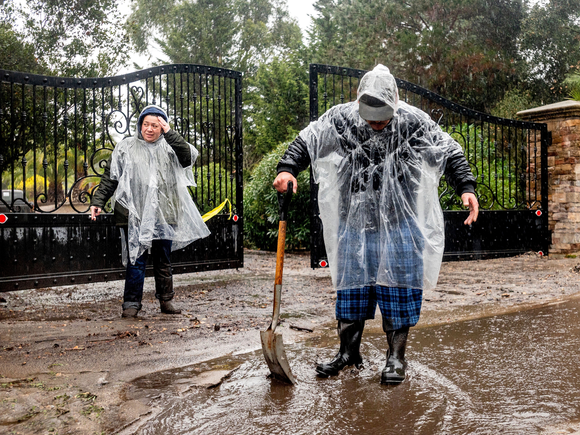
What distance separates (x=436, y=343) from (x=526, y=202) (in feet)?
21.6

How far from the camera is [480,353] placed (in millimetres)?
3492

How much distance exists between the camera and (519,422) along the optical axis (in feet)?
7.68

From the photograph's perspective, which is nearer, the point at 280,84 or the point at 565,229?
the point at 565,229

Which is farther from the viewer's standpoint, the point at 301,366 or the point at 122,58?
the point at 122,58

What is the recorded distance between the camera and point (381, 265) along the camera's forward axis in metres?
3.09

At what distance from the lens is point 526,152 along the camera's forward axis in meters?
10.2

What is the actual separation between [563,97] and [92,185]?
54.9 feet

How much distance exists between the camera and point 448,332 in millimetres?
4116

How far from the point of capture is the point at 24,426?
227 centimetres

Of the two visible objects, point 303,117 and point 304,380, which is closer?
point 304,380

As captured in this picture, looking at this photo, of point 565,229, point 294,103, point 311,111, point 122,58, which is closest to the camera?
point 311,111

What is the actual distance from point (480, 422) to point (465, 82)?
1982 cm

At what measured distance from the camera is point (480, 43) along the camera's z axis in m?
21.1

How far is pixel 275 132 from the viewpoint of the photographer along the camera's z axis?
20728 mm

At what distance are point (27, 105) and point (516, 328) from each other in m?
9.92

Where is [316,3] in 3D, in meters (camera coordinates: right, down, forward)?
(1.33, -10.63, 27.94)

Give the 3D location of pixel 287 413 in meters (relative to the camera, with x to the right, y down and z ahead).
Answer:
(-0.01, 0.85, 2.46)

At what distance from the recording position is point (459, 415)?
2.43 meters

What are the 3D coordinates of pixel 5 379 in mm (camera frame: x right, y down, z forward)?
(-1496, 852, 2931)

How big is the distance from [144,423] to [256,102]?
68.8 ft

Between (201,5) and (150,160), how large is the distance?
3048 cm

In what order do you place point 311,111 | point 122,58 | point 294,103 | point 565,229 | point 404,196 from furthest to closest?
point 294,103
point 122,58
point 565,229
point 311,111
point 404,196
